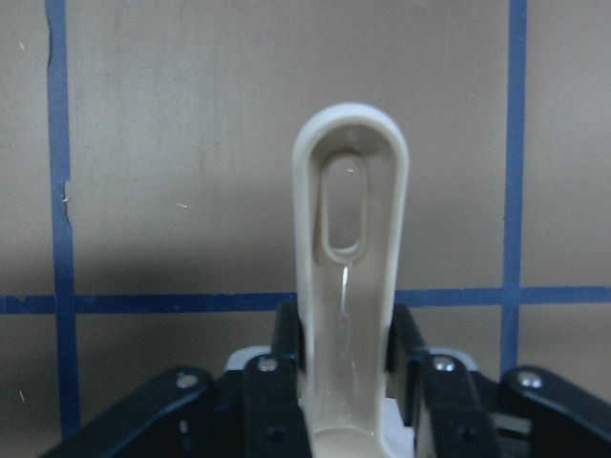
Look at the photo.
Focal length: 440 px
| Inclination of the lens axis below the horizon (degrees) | 87 |
